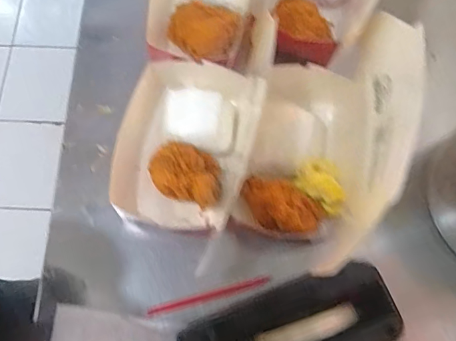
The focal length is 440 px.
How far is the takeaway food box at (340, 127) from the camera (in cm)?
45.4
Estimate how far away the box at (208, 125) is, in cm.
50.4
